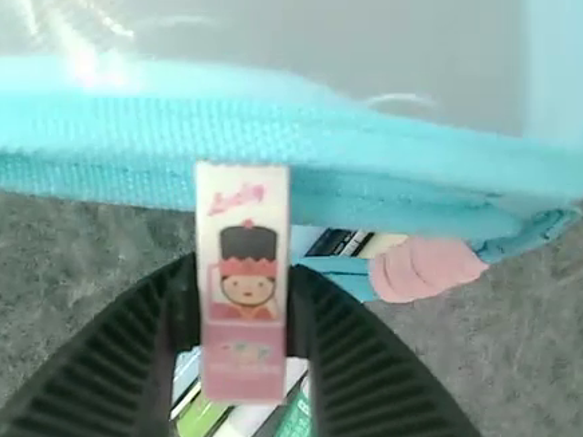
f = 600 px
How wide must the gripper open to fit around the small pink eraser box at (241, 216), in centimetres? approx. 1.7 cm
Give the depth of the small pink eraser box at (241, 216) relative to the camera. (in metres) approx. 0.107 m
